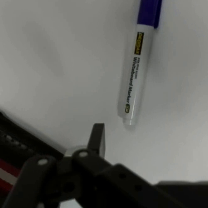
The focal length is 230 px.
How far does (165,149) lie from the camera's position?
245 millimetres

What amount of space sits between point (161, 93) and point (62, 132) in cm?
11.1

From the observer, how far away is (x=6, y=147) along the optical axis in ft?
0.75

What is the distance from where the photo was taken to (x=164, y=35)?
8.31 inches

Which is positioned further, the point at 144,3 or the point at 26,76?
the point at 26,76

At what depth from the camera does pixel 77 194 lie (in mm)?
117

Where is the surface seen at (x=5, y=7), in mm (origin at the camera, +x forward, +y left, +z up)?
(213, 86, 86)

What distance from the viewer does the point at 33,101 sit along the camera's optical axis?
23.6 centimetres

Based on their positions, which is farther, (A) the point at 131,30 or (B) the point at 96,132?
(A) the point at 131,30

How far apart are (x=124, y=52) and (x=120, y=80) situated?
0.088 ft

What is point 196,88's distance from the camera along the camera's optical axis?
22.4 centimetres

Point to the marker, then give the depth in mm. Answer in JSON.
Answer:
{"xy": [139, 66], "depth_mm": 208}

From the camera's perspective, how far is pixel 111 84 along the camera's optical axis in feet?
0.75

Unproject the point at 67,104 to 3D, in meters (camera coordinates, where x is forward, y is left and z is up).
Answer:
(0.236, 0.036, -0.001)

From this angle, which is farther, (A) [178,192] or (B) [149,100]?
(B) [149,100]

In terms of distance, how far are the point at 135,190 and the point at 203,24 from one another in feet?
0.60

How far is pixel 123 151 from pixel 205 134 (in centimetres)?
9.0

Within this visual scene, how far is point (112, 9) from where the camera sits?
8.18 inches
